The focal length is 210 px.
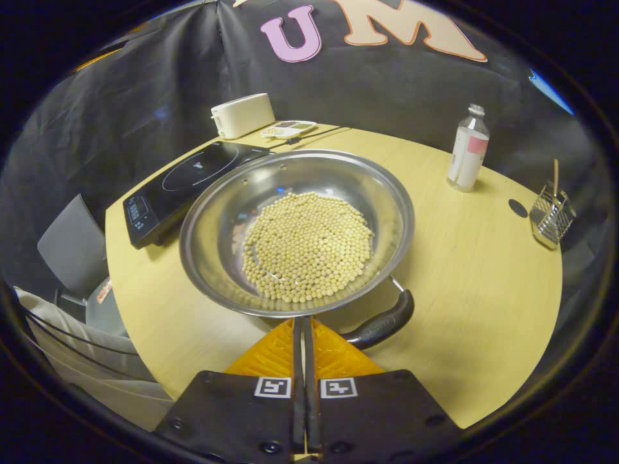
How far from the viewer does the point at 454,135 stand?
1.263 ft

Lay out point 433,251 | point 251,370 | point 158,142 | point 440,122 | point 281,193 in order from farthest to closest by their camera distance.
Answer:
point 158,142, point 440,122, point 281,193, point 433,251, point 251,370

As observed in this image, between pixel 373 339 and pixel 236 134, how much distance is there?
0.751 m

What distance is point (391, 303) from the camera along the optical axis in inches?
8.00

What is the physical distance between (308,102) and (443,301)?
2.427 feet

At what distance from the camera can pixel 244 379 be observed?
0.061m

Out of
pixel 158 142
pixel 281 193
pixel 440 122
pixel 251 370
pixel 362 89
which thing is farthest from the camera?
pixel 158 142

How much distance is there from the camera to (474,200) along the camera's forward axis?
11.82 inches

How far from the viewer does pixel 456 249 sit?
0.240 meters

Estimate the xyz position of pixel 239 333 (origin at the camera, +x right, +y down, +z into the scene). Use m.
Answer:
(-0.076, 0.126, 0.192)

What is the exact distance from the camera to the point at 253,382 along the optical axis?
6.0 cm

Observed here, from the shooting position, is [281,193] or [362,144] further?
[362,144]

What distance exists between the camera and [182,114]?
0.666 m

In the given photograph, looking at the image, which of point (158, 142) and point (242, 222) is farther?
point (158, 142)

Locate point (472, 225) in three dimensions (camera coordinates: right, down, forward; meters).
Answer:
(0.268, -0.015, 0.262)

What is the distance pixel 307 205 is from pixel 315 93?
21.52 inches

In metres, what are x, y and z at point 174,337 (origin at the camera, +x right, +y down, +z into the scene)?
(-0.170, 0.150, 0.187)

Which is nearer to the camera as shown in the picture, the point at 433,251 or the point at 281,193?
the point at 433,251

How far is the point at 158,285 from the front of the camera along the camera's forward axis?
0.804ft

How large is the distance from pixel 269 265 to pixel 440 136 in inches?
21.69

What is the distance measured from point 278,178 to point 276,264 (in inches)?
5.72

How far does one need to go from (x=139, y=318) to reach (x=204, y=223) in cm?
20.4

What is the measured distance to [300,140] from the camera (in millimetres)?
551
